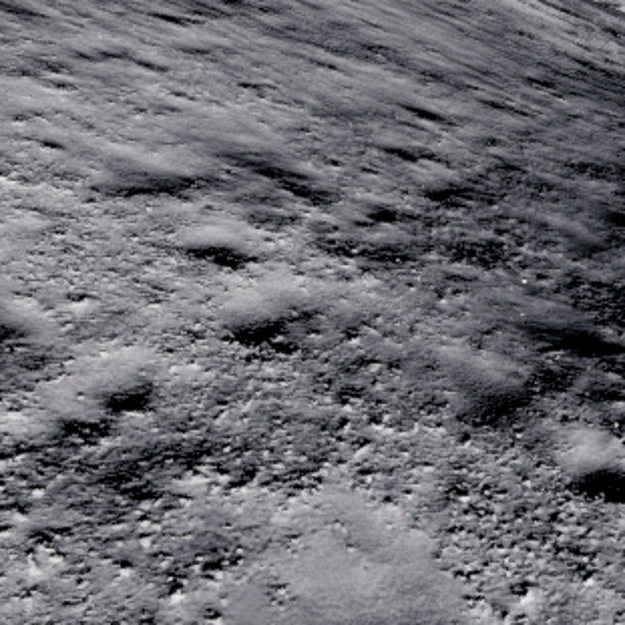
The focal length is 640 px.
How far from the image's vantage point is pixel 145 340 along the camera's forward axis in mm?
5334

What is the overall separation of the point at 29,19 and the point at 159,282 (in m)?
5.13

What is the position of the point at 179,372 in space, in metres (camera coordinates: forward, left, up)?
(5.18, 1.03, -0.50)

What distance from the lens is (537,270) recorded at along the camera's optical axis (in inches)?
308

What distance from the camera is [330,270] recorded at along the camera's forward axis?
6733mm

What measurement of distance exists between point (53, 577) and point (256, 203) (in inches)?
178

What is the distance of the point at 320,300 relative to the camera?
6.33 metres

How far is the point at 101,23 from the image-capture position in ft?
31.7

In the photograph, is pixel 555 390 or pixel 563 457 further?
pixel 555 390

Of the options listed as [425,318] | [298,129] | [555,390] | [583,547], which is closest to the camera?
[583,547]

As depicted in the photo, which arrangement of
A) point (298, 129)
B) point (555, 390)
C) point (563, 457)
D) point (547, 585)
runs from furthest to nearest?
point (298, 129), point (555, 390), point (563, 457), point (547, 585)

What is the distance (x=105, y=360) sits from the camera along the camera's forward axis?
5071 millimetres

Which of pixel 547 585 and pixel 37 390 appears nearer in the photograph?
pixel 547 585

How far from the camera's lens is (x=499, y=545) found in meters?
4.51

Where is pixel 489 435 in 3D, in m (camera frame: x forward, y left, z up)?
(5.33, -1.53, -1.06)

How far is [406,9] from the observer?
1613 centimetres

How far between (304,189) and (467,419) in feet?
11.9

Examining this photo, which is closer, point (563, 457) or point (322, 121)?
point (563, 457)

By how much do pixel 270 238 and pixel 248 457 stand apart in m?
2.82

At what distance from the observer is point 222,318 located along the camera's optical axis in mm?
5766

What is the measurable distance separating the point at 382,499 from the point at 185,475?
143 centimetres

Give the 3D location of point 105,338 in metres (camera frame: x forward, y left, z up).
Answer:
(5.24, 1.60, -0.24)

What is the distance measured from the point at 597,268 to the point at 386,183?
298 centimetres
